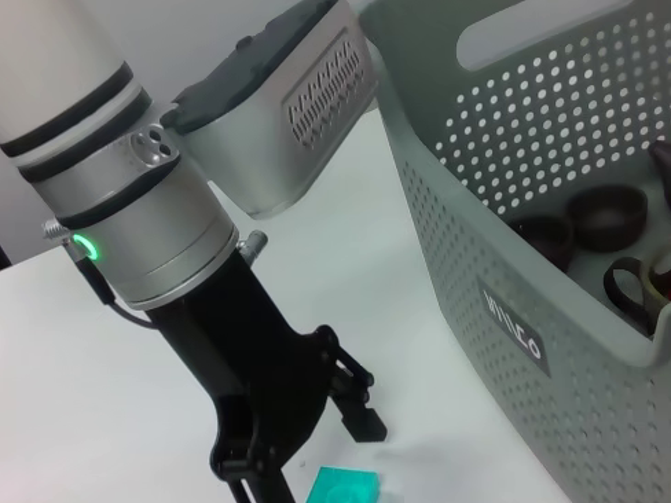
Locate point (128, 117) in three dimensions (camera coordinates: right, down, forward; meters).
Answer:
(-0.070, -0.046, 0.284)

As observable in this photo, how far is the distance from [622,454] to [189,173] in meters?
0.181

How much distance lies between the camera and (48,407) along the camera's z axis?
54.9cm

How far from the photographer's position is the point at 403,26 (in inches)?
17.35

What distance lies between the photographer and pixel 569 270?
0.502 metres

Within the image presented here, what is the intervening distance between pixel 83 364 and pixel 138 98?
33.4 cm

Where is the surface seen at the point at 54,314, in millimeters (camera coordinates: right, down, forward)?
(-216, 48, 640)

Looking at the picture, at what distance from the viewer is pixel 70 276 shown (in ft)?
2.224

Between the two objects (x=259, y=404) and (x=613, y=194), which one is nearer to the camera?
(x=259, y=404)

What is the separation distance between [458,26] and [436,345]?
18.0 cm

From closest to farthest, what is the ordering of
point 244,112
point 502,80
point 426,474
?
point 244,112 → point 426,474 → point 502,80

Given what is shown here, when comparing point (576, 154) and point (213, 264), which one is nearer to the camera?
point (213, 264)

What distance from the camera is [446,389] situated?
1.500 ft

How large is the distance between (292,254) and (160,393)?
0.144 m

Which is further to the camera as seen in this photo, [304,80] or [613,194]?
[613,194]

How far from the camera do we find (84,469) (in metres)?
0.492

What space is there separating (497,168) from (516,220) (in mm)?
41

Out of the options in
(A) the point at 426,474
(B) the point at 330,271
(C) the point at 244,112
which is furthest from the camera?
(B) the point at 330,271

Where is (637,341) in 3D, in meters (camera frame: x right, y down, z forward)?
(0.085, 0.026, 0.238)

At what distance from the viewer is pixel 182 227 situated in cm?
30.1

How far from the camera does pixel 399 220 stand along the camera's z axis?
604 millimetres

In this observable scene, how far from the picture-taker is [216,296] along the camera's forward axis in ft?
1.033
